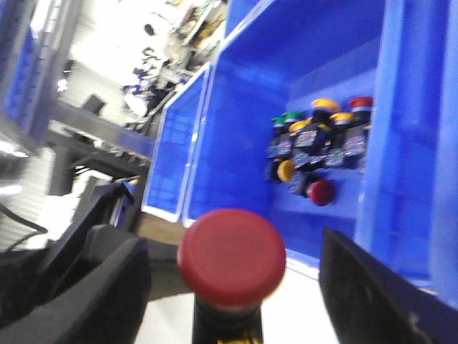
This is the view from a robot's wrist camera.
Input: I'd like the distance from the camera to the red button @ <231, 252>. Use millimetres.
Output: About 119 mm
